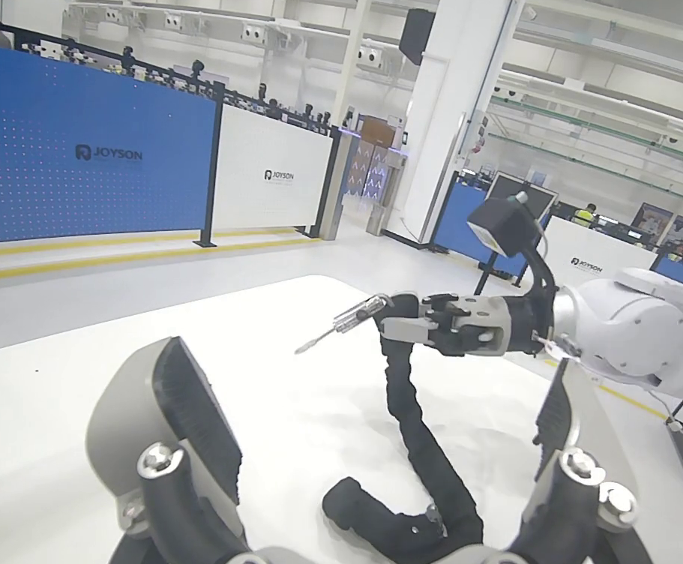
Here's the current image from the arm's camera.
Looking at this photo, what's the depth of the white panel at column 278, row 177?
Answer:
Looks like 3.44 m.
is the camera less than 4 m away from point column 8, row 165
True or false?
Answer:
true
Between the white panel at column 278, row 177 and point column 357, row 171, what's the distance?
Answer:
Best guess: 1.53 m.
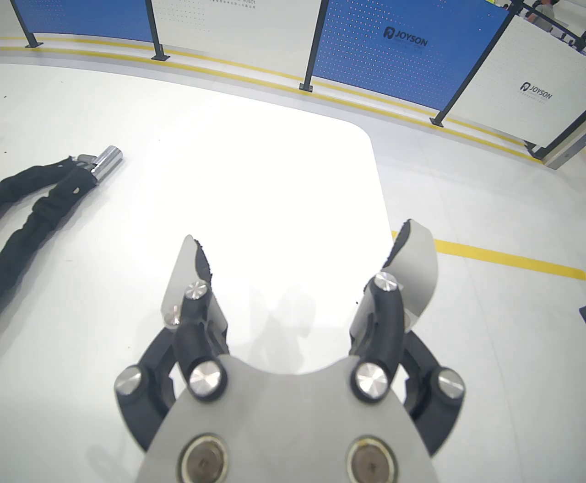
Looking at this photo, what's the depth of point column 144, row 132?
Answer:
Looks like 0.31 m.
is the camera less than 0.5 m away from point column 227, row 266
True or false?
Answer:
true
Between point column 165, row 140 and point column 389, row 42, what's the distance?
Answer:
Best guess: 2.38 m.
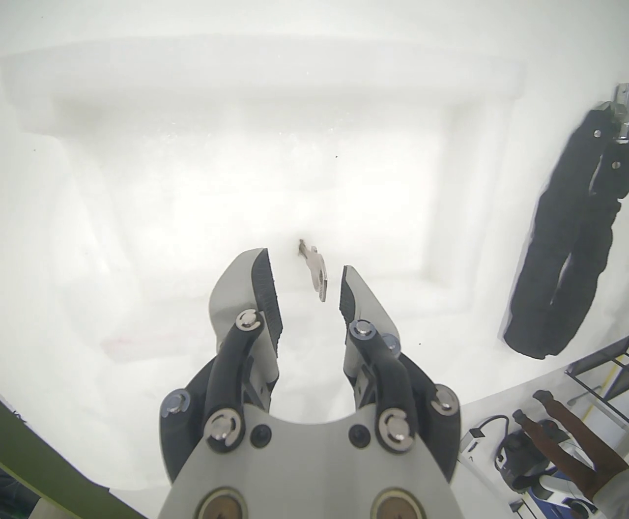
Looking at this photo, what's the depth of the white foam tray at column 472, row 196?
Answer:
Looks like 0.19 m.
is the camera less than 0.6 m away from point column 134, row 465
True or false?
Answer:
true
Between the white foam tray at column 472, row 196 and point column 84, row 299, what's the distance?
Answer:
Best guess: 0.31 m.
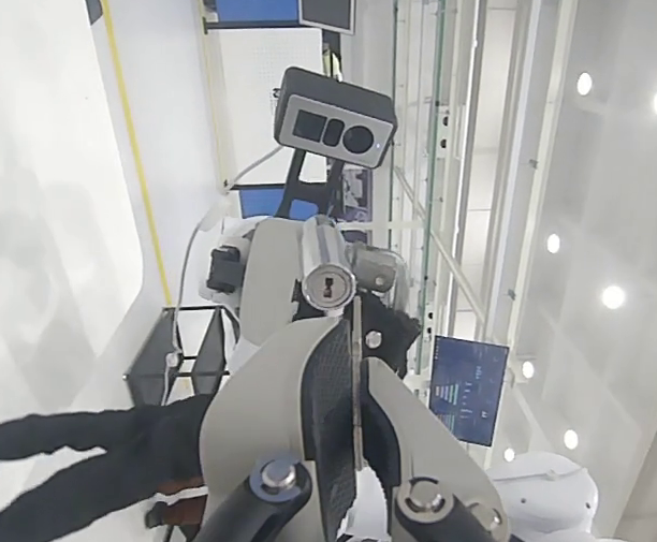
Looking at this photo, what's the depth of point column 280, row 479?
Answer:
Looks like 0.09 m.
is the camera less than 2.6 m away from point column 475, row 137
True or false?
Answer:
false
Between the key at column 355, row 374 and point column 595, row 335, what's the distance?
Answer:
Best guess: 4.89 m.
